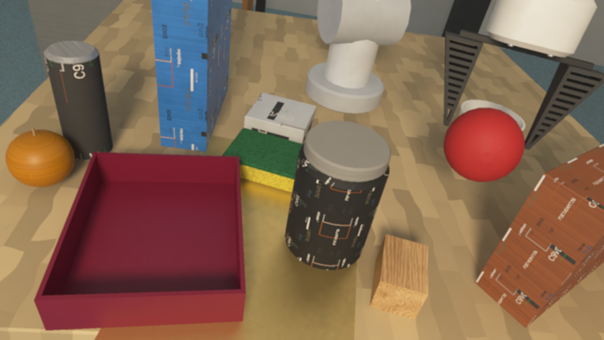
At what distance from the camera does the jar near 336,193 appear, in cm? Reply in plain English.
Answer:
In this image, the depth of the jar near 336,193 is roughly 36.8cm.
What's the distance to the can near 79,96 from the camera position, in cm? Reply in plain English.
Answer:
Measured from the camera, the can near 79,96 is 46.1cm away.
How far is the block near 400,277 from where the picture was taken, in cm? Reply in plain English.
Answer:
The z-distance from the camera to the block near 400,277 is 39.2cm.
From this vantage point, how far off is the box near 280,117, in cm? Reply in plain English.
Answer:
From the lens, the box near 280,117 is about 60.7cm away.
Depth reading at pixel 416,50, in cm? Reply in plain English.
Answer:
From the viewpoint of this photo, pixel 416,50 is 99.7cm away.
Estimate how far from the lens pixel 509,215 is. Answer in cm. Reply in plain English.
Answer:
The photo places pixel 509,215 at a depth of 55.5cm.
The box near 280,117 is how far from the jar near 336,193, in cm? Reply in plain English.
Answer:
The distance from the jar near 336,193 to the box near 280,117 is 26.5cm.
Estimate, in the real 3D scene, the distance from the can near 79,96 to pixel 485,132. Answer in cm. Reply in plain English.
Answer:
The can near 79,96 and pixel 485,132 are 42.2cm apart.
